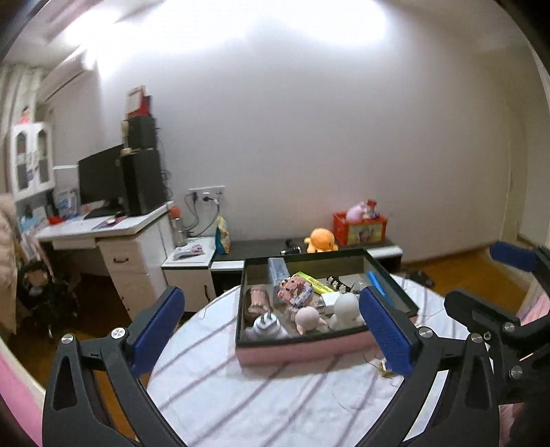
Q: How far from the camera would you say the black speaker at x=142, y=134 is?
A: about 968 millimeters
